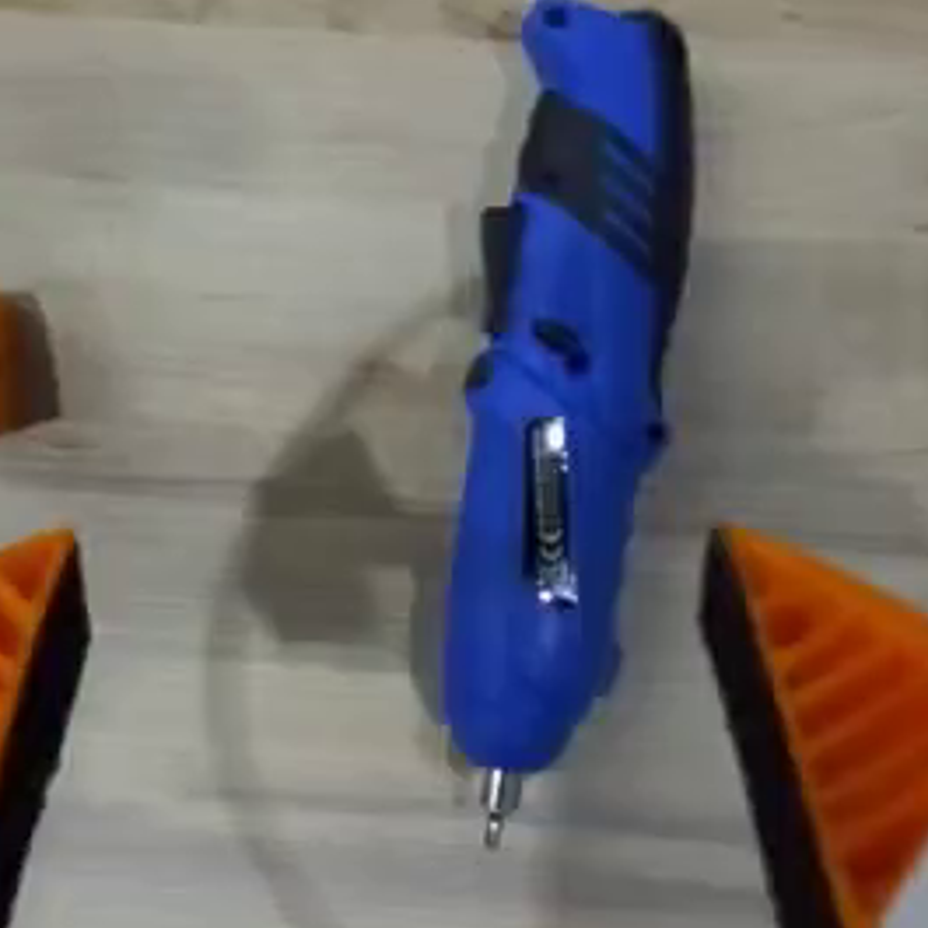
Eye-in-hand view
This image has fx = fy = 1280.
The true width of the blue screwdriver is 50 mm.
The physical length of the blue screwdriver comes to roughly 198 mm.
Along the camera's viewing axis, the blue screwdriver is 326 mm out.
